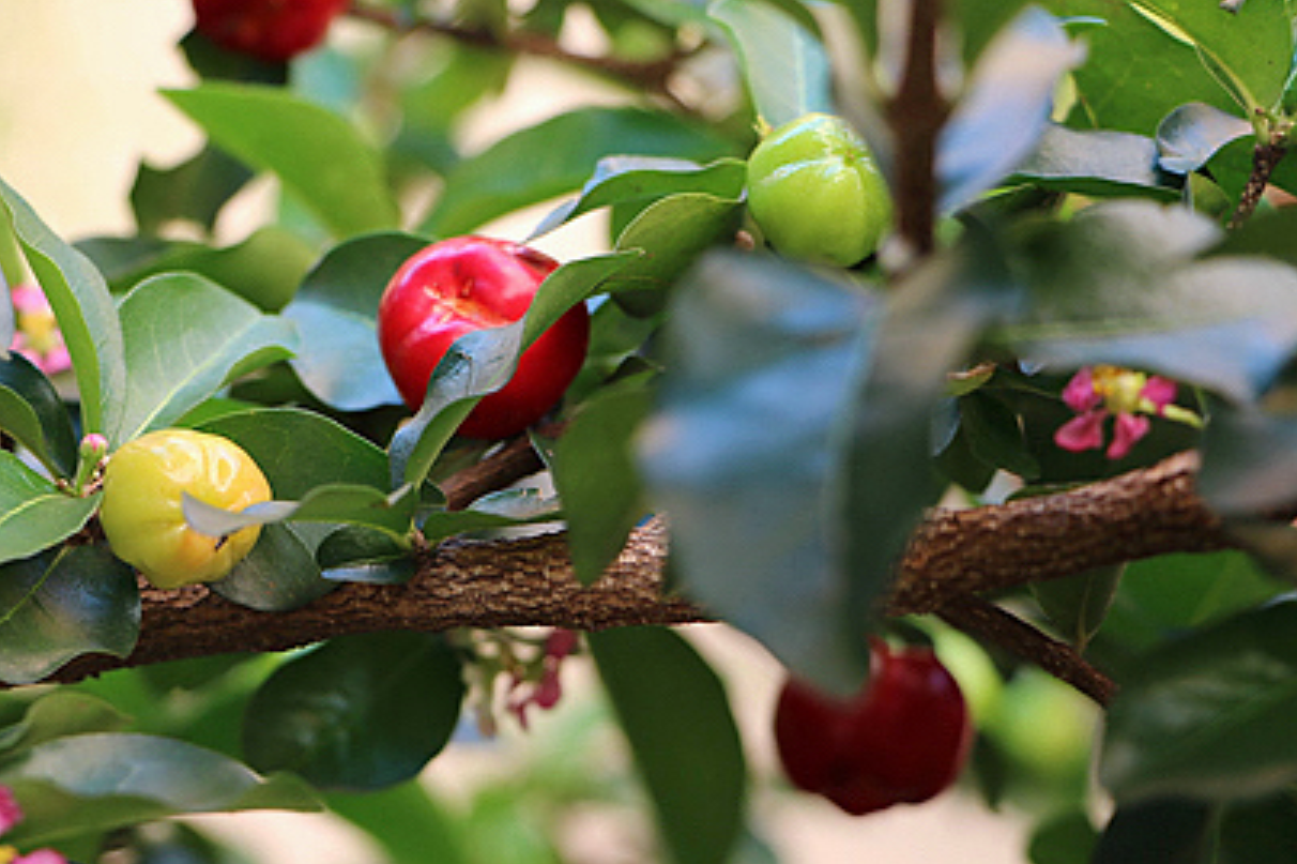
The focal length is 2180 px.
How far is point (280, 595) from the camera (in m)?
0.243
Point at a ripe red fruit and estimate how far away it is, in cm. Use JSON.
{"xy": [473, 306], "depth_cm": 26.5}
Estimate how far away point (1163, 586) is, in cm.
31.3
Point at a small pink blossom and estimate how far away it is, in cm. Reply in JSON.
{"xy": [1115, 409], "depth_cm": 23.6}
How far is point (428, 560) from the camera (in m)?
0.244
